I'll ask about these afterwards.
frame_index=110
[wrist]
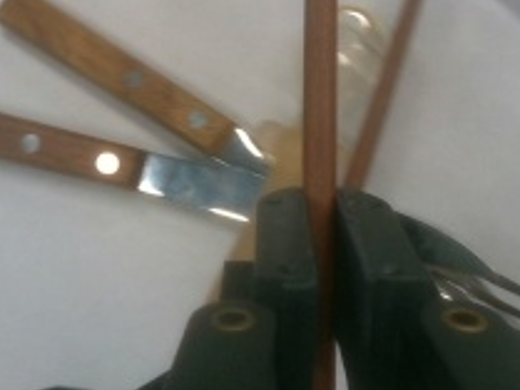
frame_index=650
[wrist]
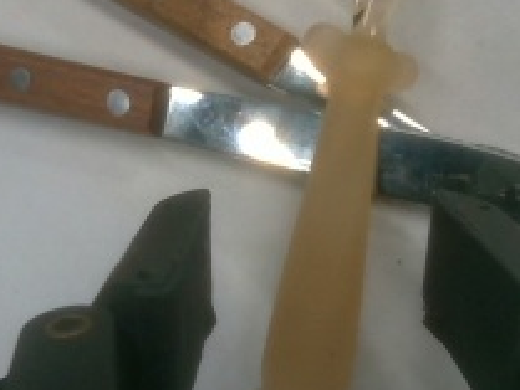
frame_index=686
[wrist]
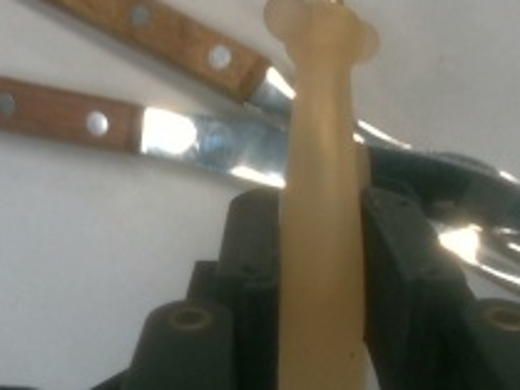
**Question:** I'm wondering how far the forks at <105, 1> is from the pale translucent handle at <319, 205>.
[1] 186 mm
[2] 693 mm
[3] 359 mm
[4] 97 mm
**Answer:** [4]

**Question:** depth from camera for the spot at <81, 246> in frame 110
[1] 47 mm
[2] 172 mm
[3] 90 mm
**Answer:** [2]

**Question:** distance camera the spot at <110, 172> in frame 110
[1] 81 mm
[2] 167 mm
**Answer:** [2]

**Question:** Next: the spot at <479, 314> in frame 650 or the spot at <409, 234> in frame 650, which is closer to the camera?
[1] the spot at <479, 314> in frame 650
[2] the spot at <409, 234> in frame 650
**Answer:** [1]

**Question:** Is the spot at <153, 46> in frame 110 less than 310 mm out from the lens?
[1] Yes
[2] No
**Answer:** [1]

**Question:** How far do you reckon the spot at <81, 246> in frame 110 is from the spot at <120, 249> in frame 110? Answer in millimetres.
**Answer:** 13 mm.

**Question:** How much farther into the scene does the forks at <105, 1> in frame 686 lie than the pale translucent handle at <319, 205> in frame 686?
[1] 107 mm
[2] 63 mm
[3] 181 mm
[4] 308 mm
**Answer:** [2]

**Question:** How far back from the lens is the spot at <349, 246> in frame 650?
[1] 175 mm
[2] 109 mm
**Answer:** [2]

